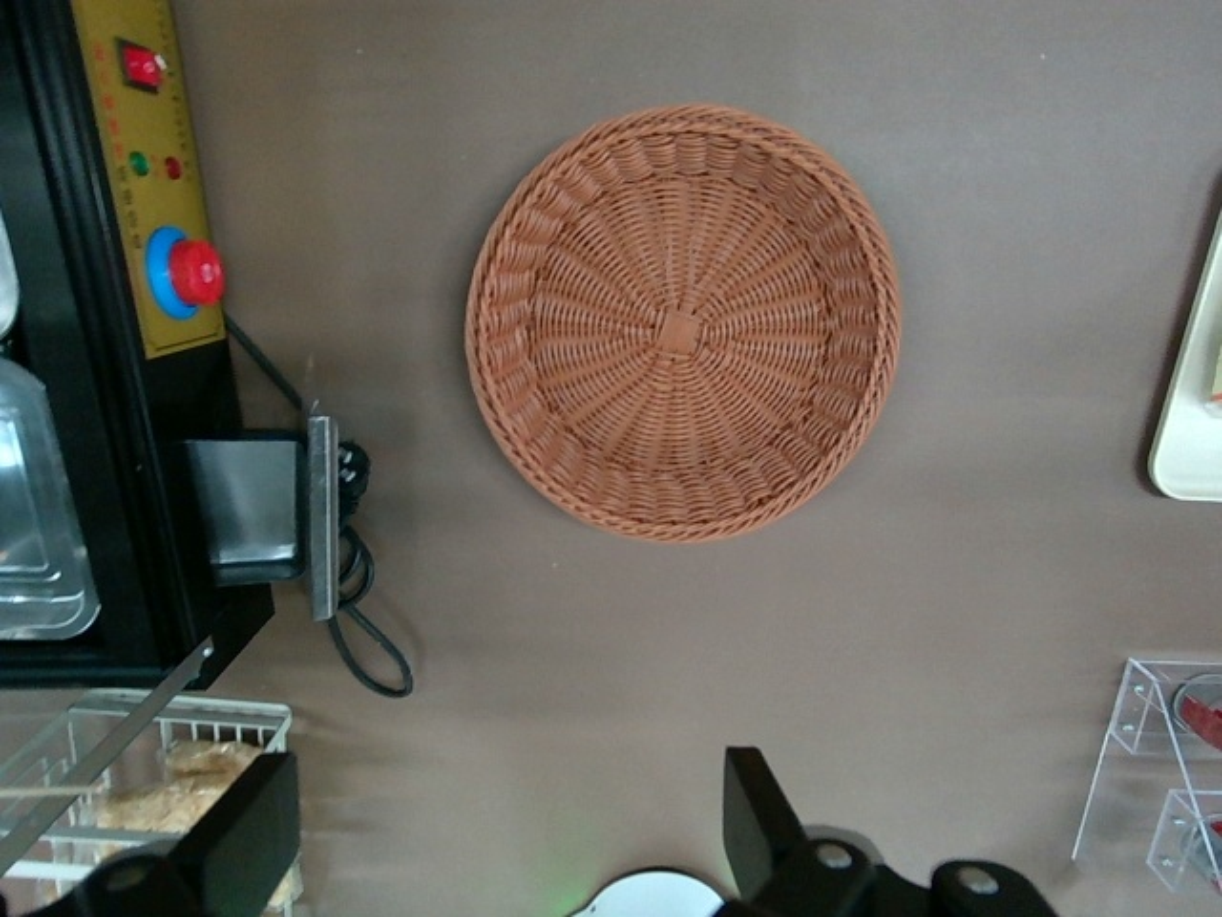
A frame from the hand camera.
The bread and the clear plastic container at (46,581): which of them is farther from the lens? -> bread
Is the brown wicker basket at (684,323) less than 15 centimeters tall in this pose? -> Yes
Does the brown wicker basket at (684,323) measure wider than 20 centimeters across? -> Yes
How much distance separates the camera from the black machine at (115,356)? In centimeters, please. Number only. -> 42.2
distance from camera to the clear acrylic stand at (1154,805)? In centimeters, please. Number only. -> 68.4
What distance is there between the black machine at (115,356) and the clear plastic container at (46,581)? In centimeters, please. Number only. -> 15.5
